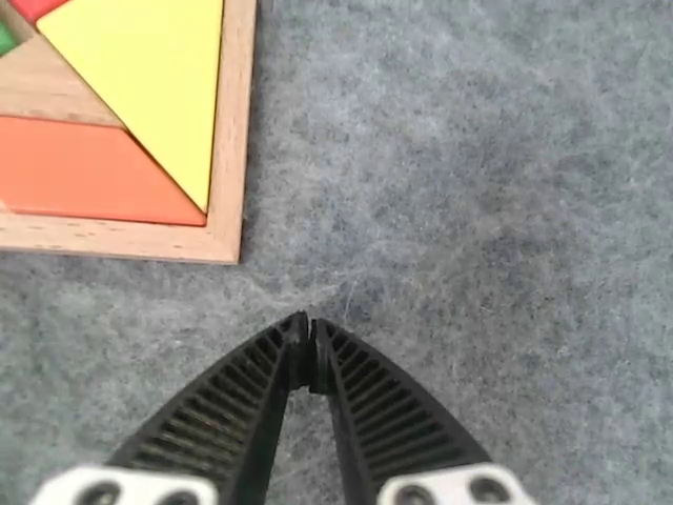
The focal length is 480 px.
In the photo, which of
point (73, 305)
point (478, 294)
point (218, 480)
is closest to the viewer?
point (218, 480)

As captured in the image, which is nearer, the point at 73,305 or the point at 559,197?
the point at 73,305

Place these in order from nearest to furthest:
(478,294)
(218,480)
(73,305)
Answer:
(218,480), (73,305), (478,294)

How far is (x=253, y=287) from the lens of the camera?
140 millimetres

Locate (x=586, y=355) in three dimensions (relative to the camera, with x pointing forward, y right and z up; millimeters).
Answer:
(155, 82, -35)

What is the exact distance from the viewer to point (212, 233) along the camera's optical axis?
0.14 m

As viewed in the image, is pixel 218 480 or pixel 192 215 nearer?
pixel 218 480

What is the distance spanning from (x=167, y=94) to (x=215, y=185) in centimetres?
3.0

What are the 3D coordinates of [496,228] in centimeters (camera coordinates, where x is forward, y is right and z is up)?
(15.5, 5.4, 0.5)

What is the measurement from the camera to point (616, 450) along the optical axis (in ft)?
0.50

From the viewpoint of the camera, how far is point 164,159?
0.14 metres

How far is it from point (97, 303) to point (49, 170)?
38 mm

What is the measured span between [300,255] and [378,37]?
0.08 m

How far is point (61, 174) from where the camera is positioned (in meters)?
0.13

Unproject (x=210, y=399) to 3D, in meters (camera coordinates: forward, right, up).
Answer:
(0.097, -0.024, -0.031)

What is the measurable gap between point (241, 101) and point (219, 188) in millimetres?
28

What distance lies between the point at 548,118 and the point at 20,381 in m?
0.18

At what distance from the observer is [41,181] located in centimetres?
12.7

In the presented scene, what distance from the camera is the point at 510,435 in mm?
146

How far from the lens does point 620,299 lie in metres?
0.16

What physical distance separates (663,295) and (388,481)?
13.8 centimetres

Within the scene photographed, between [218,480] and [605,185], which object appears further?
[605,185]

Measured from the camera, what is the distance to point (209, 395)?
0.10m
